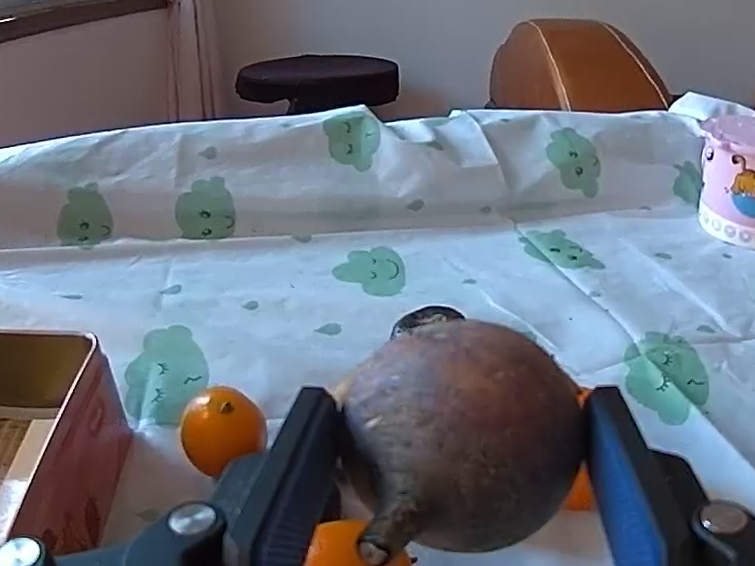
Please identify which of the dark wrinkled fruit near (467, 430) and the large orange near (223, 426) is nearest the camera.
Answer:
Of the two, the dark wrinkled fruit near (467, 430) and the large orange near (223, 426), the one nearest the camera is the dark wrinkled fruit.
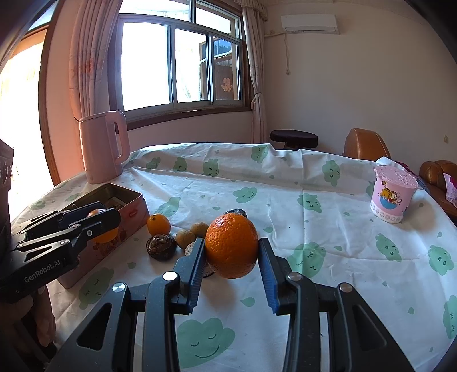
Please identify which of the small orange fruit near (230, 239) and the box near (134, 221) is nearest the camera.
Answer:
Of the two, the small orange fruit near (230, 239) and the box near (134, 221), the one nearest the camera is the small orange fruit.
